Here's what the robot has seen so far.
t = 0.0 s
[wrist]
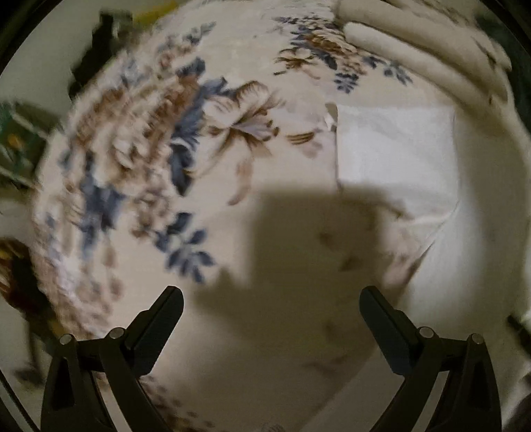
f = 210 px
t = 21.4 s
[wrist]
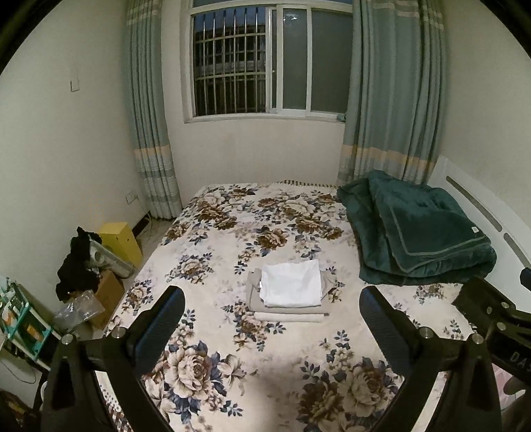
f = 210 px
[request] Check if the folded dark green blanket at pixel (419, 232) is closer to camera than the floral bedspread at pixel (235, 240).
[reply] yes
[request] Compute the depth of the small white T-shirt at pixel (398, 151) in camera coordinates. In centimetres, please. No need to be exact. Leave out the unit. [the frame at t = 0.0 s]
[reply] 18
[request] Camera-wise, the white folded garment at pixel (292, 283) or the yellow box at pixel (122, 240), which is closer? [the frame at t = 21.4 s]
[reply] white folded garment
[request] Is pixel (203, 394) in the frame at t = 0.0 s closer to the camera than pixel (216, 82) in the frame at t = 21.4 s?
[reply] yes
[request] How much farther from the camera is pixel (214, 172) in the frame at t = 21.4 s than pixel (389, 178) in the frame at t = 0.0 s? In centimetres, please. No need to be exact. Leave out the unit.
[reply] 159
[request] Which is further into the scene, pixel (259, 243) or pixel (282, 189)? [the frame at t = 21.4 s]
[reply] pixel (282, 189)
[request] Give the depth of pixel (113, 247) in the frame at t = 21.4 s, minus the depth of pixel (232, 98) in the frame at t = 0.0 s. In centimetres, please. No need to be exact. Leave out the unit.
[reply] 109
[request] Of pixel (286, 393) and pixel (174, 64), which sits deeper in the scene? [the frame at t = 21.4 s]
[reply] pixel (174, 64)
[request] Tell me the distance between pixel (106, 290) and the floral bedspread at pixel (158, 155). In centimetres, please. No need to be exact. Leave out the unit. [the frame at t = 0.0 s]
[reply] 16
